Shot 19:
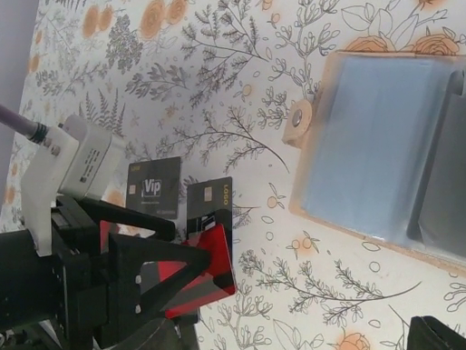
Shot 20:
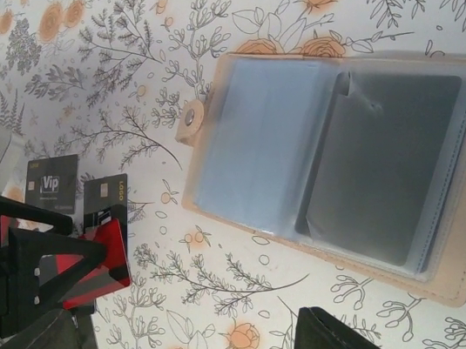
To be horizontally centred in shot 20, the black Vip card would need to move right.
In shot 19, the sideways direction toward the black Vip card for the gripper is left.
